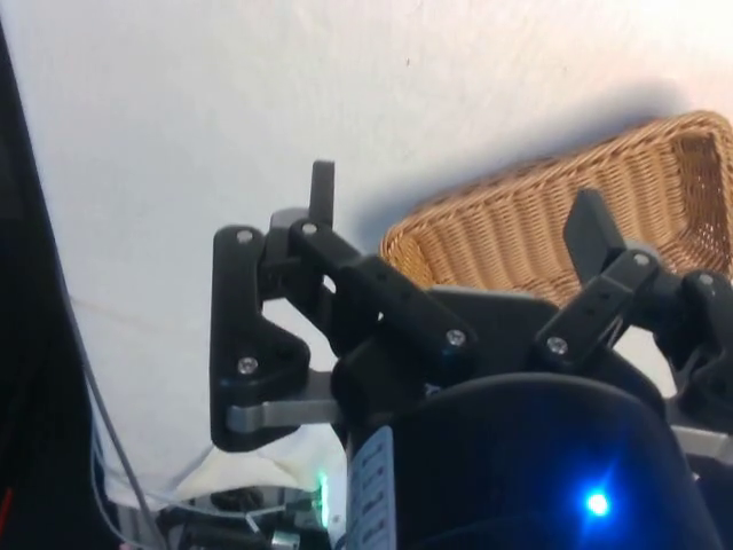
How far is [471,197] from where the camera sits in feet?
1.838

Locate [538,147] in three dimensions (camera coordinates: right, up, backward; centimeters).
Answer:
(14.5, 12.0, -59.8)

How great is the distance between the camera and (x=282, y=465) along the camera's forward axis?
88.3 centimetres

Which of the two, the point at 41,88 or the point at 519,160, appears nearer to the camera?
the point at 41,88

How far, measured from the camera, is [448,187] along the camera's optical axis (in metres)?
0.622

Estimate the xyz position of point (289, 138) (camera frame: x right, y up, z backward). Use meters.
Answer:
(-0.066, 0.124, -0.578)

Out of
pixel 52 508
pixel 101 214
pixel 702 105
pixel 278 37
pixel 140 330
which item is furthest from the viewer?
pixel 52 508

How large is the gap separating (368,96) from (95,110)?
215mm

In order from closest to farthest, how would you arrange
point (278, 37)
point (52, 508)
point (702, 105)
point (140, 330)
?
point (278, 37), point (702, 105), point (140, 330), point (52, 508)

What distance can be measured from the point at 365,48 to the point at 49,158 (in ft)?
0.906

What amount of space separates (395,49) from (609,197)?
23.8 centimetres

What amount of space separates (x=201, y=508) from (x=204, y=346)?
30.5 centimetres

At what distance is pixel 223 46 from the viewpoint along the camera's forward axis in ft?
1.716

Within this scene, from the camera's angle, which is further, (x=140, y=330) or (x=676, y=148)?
(x=140, y=330)

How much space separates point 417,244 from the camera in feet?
2.121

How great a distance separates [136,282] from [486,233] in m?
0.338

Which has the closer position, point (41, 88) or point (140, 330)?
point (41, 88)

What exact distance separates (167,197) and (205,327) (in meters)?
0.165

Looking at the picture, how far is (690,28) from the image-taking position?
534mm

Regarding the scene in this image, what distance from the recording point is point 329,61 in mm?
535

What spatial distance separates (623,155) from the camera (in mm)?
540

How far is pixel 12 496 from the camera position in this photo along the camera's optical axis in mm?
1101

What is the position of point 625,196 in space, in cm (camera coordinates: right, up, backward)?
(22.9, 8.1, -62.5)
